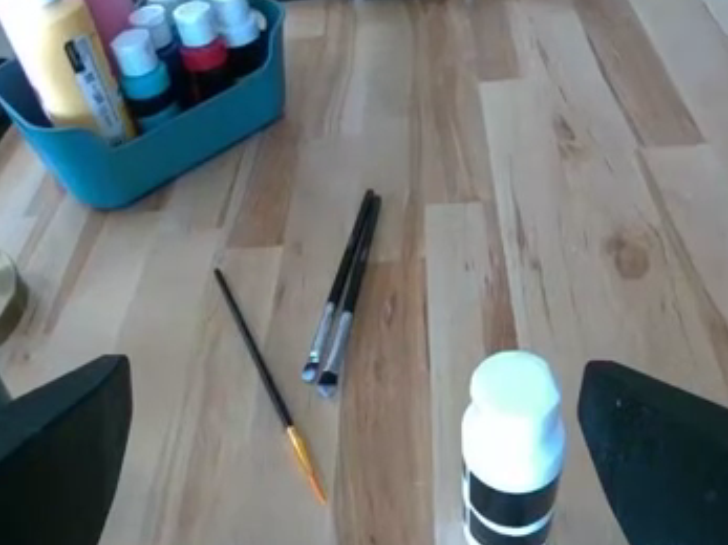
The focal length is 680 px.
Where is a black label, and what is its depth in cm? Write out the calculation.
Location: (510, 510)
Edge pixels: (470, 500), (552, 502)
Size in pixels = sqrt((552 - 470)**2 + (502 - 500)**2) = 82 px
True size ~ 2.8 cm
Distance = focal length * true size / size in pixels = 680 * 2.8 / 82 = 23.2 cm
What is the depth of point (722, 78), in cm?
47.1
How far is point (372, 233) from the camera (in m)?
0.421
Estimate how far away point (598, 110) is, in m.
0.470
